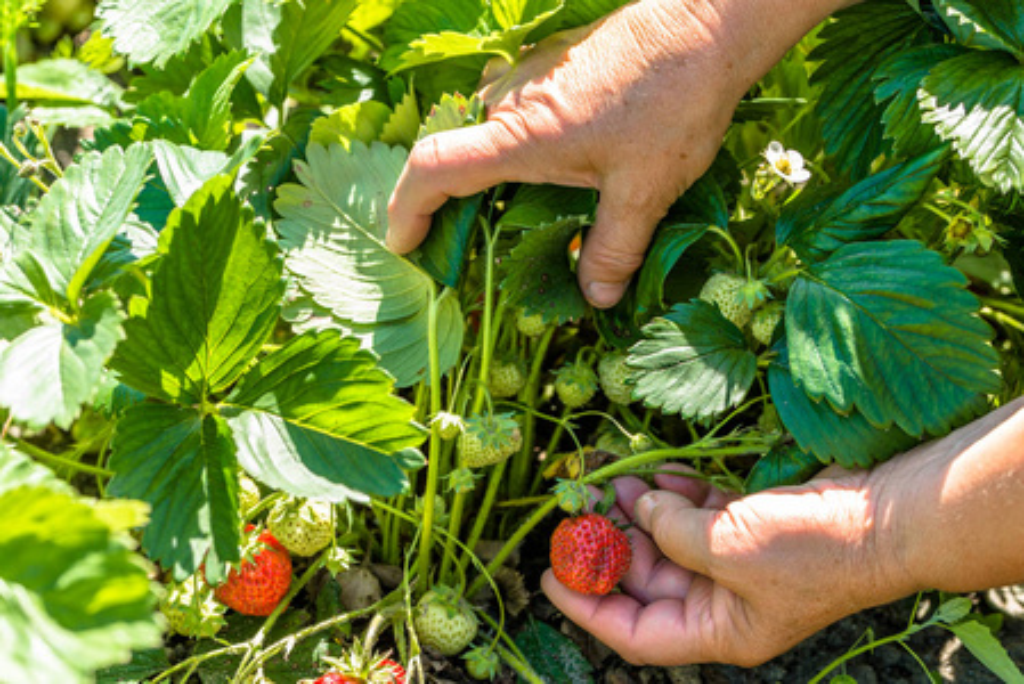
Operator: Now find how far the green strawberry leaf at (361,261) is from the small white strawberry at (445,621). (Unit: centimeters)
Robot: 16 centimetres
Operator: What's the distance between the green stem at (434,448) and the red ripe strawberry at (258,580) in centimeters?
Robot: 9 centimetres
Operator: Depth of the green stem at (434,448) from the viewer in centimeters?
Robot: 57 centimetres
